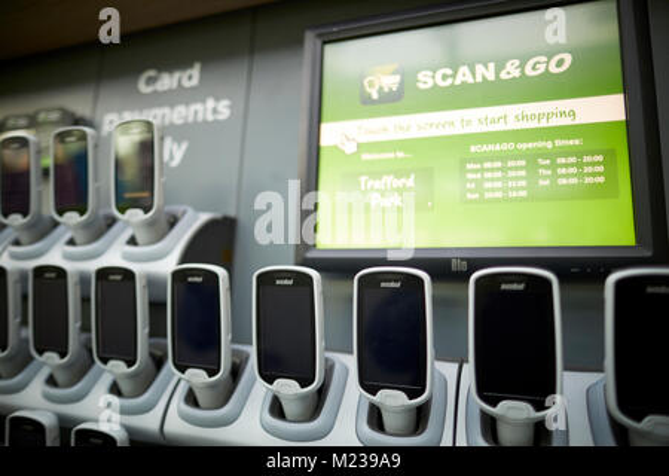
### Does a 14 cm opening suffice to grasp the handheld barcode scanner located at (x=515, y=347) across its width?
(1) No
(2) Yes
2

